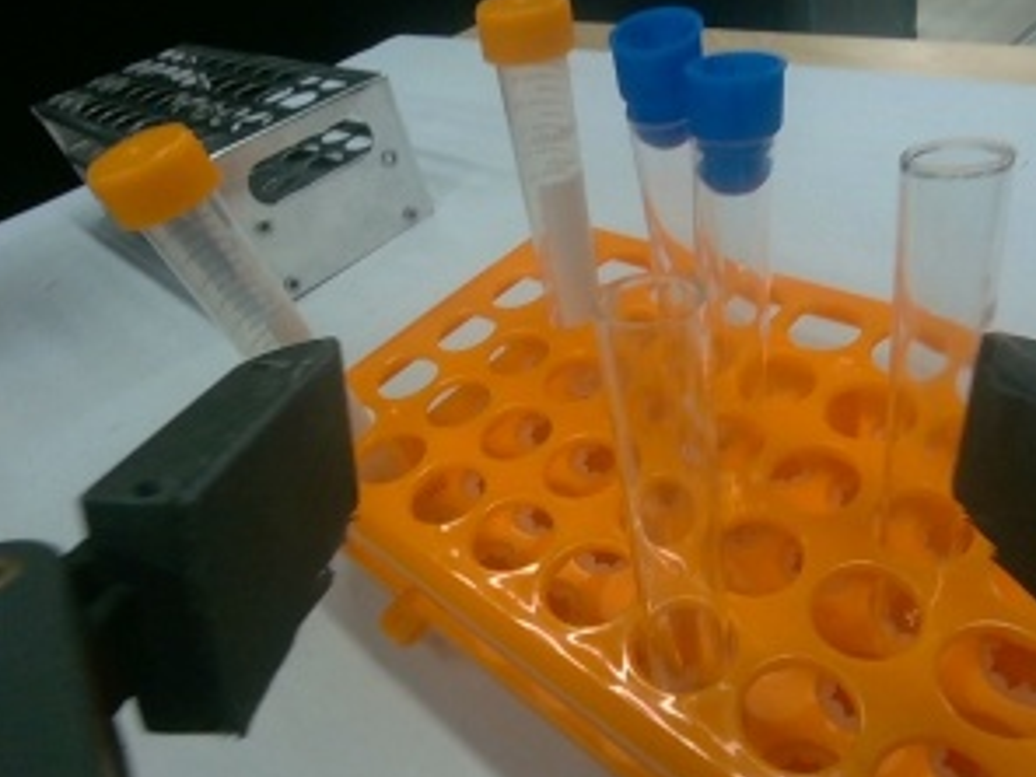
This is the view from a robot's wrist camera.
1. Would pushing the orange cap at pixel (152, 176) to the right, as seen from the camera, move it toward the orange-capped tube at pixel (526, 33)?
yes
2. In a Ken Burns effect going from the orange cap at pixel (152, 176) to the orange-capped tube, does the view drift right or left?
right
